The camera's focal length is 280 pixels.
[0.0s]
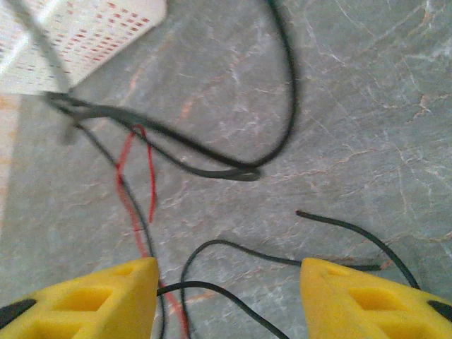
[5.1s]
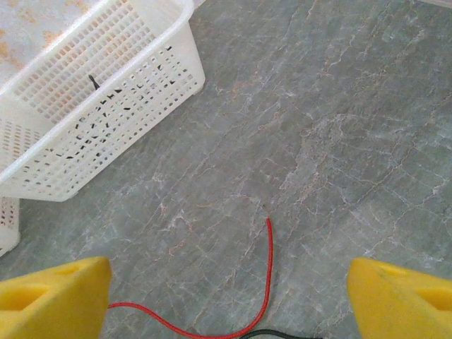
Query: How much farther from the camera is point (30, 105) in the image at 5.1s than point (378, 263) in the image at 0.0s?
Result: 33.3 centimetres
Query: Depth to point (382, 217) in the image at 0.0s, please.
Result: 15.3 centimetres
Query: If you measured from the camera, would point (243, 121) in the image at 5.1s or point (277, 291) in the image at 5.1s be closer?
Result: point (277, 291) in the image at 5.1s
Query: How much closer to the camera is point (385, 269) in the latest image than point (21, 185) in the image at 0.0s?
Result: 44.9 centimetres
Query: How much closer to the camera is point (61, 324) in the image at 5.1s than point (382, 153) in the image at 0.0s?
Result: 9.1 centimetres
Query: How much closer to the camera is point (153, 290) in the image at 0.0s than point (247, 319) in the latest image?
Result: 12.9 centimetres
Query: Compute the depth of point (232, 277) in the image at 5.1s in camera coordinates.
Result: 24.0 centimetres
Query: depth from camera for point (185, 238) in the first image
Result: 24.2 centimetres
